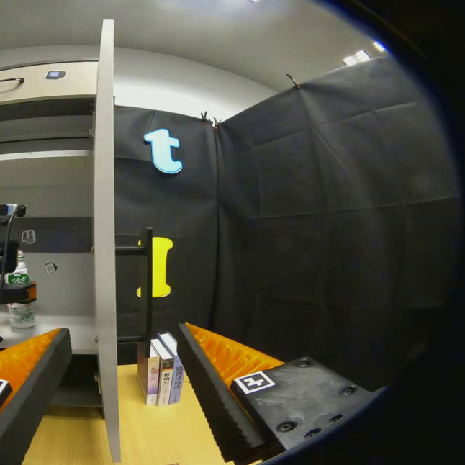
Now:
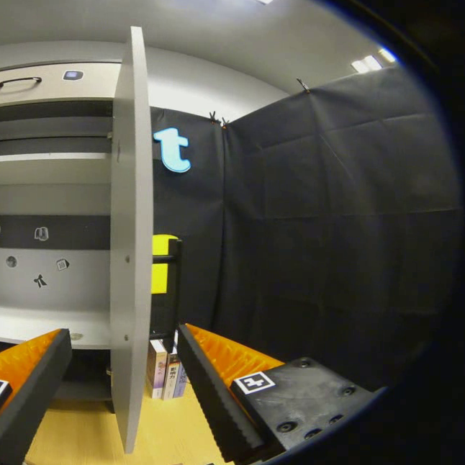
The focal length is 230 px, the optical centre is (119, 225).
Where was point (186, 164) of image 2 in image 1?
[177, 165]
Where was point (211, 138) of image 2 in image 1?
[203, 138]
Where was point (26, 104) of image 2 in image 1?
[9, 105]
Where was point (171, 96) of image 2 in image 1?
[163, 97]
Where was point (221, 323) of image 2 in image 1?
[219, 324]
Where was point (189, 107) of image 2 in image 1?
[181, 108]
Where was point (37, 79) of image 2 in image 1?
[20, 80]
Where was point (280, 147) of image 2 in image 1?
[272, 144]
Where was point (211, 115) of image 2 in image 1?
[203, 115]
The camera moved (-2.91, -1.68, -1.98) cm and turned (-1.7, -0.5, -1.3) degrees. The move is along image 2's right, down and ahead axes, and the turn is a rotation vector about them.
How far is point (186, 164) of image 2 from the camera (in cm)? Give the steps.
In image 1: (177, 165)
Lens distortion: too large to triangulate
Estimated depth ≈ 113.1 cm
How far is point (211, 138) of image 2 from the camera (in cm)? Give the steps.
In image 1: (203, 138)
Lens distortion: too large to triangulate
Estimated depth ≈ 121.2 cm
